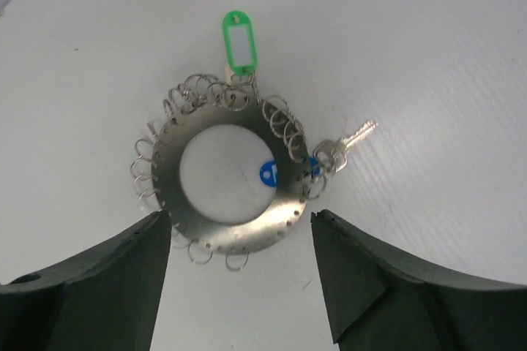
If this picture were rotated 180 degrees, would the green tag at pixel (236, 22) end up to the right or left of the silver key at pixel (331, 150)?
right

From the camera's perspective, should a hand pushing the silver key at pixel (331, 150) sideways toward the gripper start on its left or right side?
right

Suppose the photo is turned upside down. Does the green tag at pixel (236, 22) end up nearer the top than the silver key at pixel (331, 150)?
no

